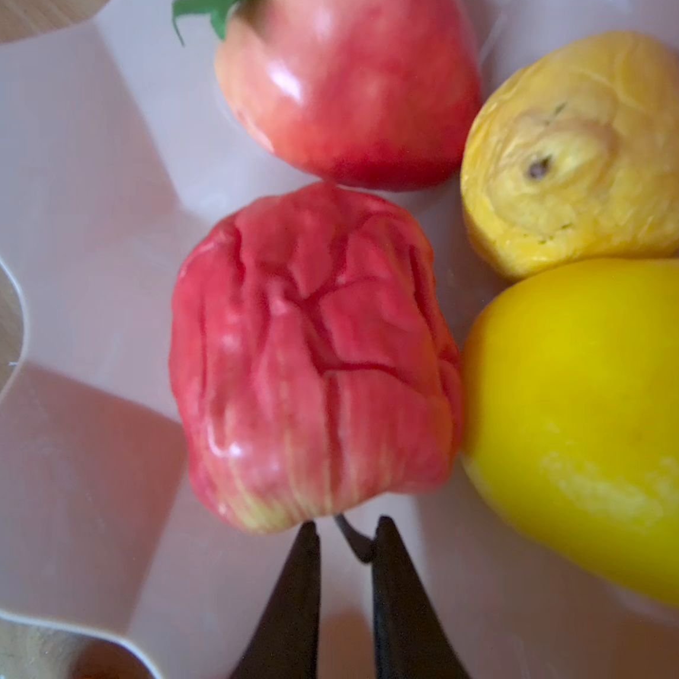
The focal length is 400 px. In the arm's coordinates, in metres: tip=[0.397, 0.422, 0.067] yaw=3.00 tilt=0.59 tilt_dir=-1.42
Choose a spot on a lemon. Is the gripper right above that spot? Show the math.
Lemon: pixel (587, 156)
Going straight down, the gripper lands at: (367, 501)
Offset right in the picture ~ 0.048 m
Offset up in the picture ~ 0.076 m
Picture right, in the arm's axes = (cos(yaw), sin(yaw)) = (cos(3.00), sin(3.00)) = (-0.990, 0.141)
Picture up, in the arm's axes = (-sin(yaw), cos(yaw)) = (-0.141, -0.990)
Move = offset right * picture right + offset up * picture up = 0.048 * (-0.990, 0.141) + 0.076 * (-0.141, -0.990) = (-0.058, -0.068) m
New position = tip + move = (0.397, 0.422) + (-0.058, -0.068) = (0.339, 0.354) m
Length of the move = sqrt((-0.058)**2 + (-0.068)**2) = 0.089 m
Lined up (within 0.02 m)? 0.089 >= 0.02, so no
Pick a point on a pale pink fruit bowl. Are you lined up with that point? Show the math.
Pale pink fruit bowl: pixel (97, 156)
Going straight down, the gripper lands at: (367, 501)
Offset right in the picture ~ -0.077 m
Offset up in the picture ~ 0.096 m
Picture right, in the arm's axes = (cos(yaw), sin(yaw)) = (cos(3.00), sin(3.00)) = (-0.990, 0.141)
Picture up, in the arm's axes = (-sin(yaw), cos(yaw)) = (-0.141, -0.990)
Move = offset right * picture right + offset up * picture up = -0.077 * (-0.990, 0.141) + 0.096 * (-0.141, -0.990) = (0.063, -0.106) m
New position = tip + move = (0.397, 0.422) + (0.063, -0.106) = (0.460, 0.316) m
Length of the move = sqrt(0.063**2 + (-0.106)**2) = 0.123 m
Lined up (within 0.02 m)? 0.123 >= 0.02, so no
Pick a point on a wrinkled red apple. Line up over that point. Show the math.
Wrinkled red apple: pixel (314, 354)
Going straight down, the gripper lands at: (367, 501)
Offset right in the picture ~ -0.001 m
Offset up in the picture ~ 0.041 m
Picture right, in the arm's axes = (cos(yaw), sin(yaw)) = (cos(3.00), sin(3.00)) = (-0.990, 0.141)
Picture up, in the arm's axes = (-sin(yaw), cos(yaw)) = (-0.141, -0.990)
Move = offset right * picture right + offset up * picture up = -0.001 * (-0.990, 0.141) + 0.041 * (-0.141, -0.990) = (-0.005, -0.041) m
New position = tip + move = (0.397, 0.422) + (-0.005, -0.041) = (0.392, 0.381) m
Length of the move = sqrt((-0.005)**2 + (-0.041)**2) = 0.041 m
Lined up before moving (within 0.02 m)? 0.041 >= 0.02, so no
